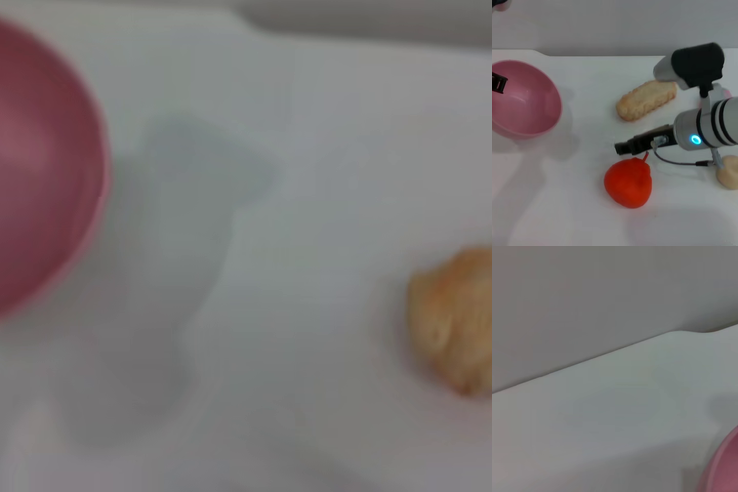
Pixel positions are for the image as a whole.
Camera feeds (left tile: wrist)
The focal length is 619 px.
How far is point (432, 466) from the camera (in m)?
0.22
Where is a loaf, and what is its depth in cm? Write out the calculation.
Position in the image: (456, 319)
Edges: (448, 259), (448, 386)
Span in the image = 386 - 259 = 127 px
Real span ≈ 4.8 cm
Depth = focal length · real span / span in the image = 619 · 4.8 / 127 = 23.4 cm
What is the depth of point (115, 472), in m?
0.25
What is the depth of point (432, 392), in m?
0.24
